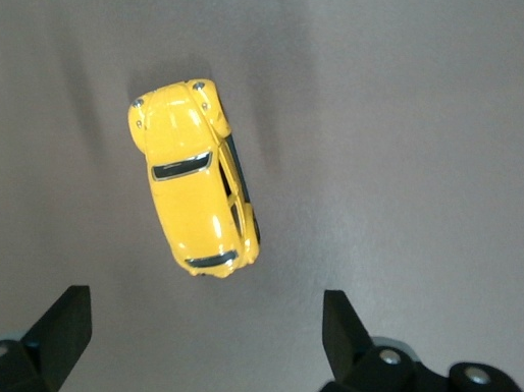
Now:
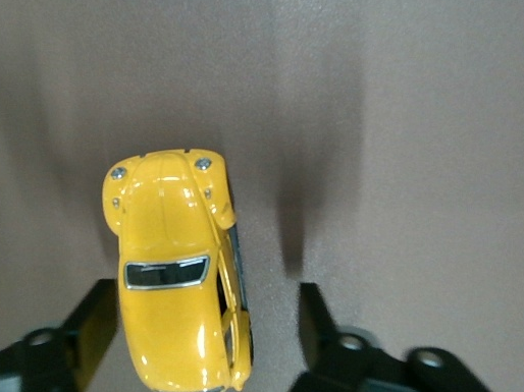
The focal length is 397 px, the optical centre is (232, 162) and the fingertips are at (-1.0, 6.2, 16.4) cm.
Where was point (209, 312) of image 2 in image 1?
[216, 190]
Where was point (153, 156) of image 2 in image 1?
[162, 88]
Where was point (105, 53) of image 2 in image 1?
[116, 18]
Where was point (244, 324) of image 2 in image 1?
[247, 209]
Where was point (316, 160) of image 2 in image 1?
[284, 77]
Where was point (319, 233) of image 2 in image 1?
[294, 133]
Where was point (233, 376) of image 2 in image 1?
[244, 244]
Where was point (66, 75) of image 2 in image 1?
[90, 40]
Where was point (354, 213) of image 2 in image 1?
[319, 114]
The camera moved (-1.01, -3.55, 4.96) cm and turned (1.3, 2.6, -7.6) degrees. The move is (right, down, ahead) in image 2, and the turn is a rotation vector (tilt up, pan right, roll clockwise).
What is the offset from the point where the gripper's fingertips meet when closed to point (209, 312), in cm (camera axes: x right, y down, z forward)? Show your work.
Same point in image 1: (216, 190)
Lens distortion: small
Corrected for the turn = (216, 190) rotated by (-1.3, -2.6, 7.6) degrees = (194, 196)
Shift in y = 196 - 312 = -116 px
Pixels from centre = 196 - 162 = 34 px
Depth = (focal length * move down - pixels from centre * move ahead) / shift = (397 * (-3.55) - 34 * 4.96) / (-116) = (-1409.35 - 168.64) / (-116) = -1577.99 / (-116) = 13.6 cm
Right of the camera = (x - centre x) * depth / focal length = (209 - 232) * 13.6 / 397 = -0.8 cm
Down from the camera = (y - centre y) * depth / focal length = (312 - 162) * 13.6 / 397 = 5.1 cm
From the fingertips = (right, down, depth) - fingertips = (-0.8, 5.1, 13.6) - (-1.0, 6.2, 16.4) = (0.2, -1.1, -2.8) cm
Between the fingers? maybe
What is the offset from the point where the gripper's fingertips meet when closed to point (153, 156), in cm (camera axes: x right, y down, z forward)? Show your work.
Same point in image 1: (162, 88)
Lens distortion: small
Corrected for the turn = (162, 88) rotated by (-1.3, -2.6, 7.6) degrees = (154, 87)
Shift in y = 87 - 156 = -69 px
Pixels from centre = 87 - 162 = -75 px
Depth = (focal length * move down - pixels from centre * move ahead) / shift = (397 * (-3.55) - (-75) * 4.96) / (-69) = (-1409.35 - (-372)) / (-69) = -1037.35 / (-69) = 15.0 cm
Right of the camera = (x - centre x) * depth / focal length = (153 - 232) * 15.0 / 397 = -3.0 cm
Down from the camera = (y - centre y) * depth / focal length = (156 - 162) * 15.0 / 397 = -0.2 cm
From the fingertips = (right, down, depth) - fingertips = (-3.0, -0.2, 15.0) - (-1.0, 6.2, 16.4) = (-2.0, -6.4, -1.4) cm
Between the fingers? no
